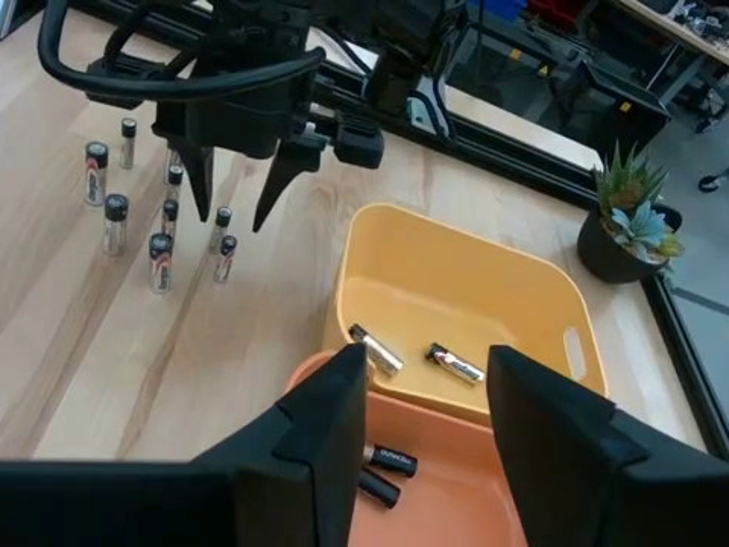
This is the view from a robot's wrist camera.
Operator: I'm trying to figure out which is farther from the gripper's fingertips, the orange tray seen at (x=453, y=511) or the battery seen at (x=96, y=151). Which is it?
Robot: The battery.
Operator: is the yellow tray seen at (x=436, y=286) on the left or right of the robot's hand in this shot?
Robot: Right.
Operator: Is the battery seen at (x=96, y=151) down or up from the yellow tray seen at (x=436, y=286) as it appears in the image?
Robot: Up.
